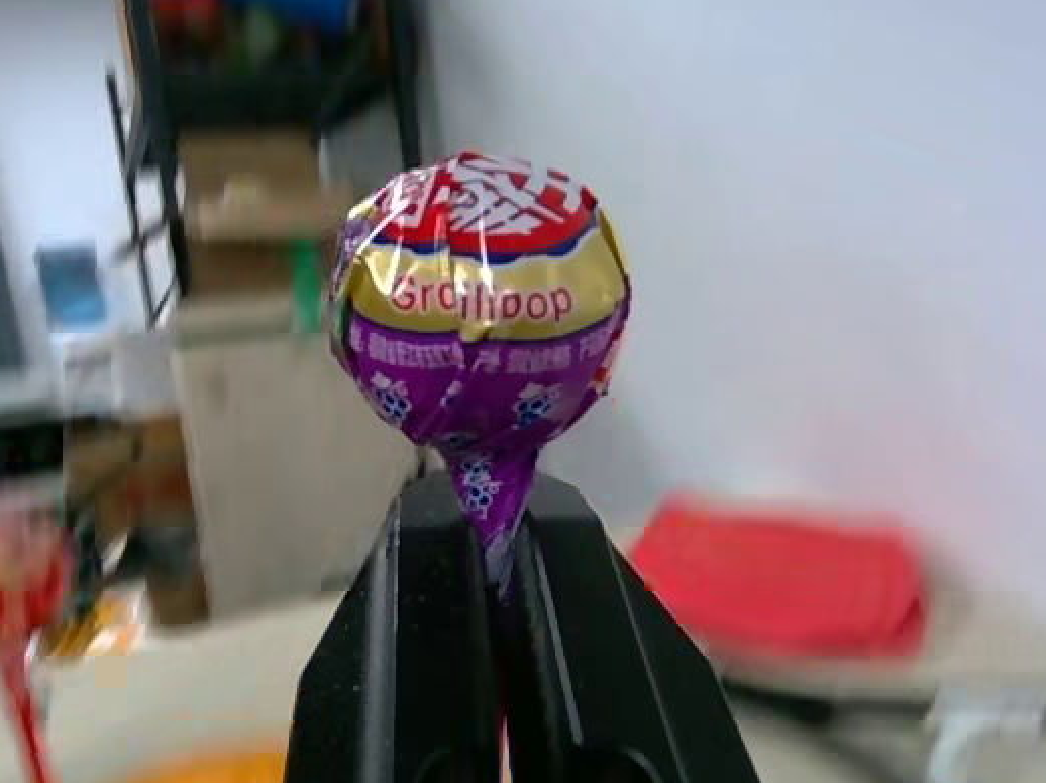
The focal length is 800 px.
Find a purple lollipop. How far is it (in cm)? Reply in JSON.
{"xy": [481, 299], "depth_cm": 7.5}
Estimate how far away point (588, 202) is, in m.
0.083
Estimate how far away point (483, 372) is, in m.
0.075
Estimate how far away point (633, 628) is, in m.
0.067
